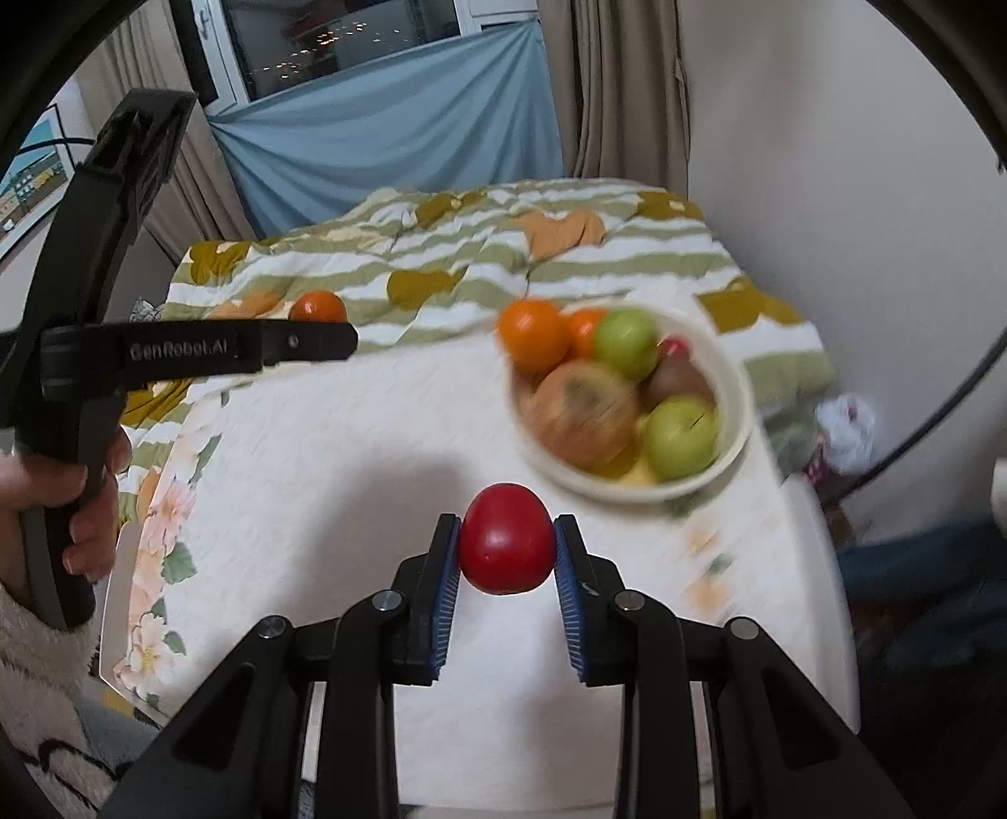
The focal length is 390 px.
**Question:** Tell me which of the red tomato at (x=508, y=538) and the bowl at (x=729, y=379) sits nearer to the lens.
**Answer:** the red tomato

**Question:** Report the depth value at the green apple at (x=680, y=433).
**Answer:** approx. 22.6 cm

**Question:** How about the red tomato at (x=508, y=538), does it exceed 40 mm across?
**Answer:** no

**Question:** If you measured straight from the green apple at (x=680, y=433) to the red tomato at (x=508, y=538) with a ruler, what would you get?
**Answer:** approx. 16.6 cm

